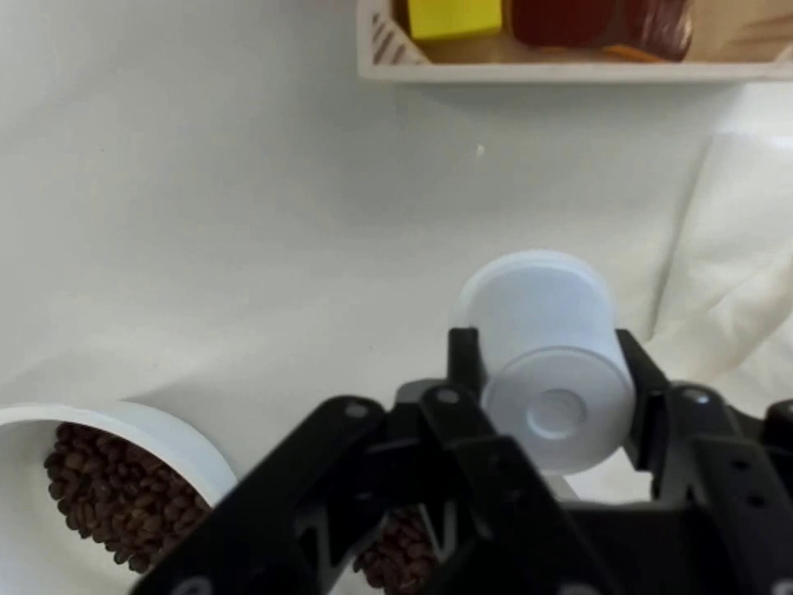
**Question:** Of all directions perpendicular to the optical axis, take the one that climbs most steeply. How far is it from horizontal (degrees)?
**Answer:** Roughly 22°

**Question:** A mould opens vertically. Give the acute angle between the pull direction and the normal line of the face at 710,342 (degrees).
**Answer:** Roughly 49°

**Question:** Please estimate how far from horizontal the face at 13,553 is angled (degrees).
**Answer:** Roughly 85°

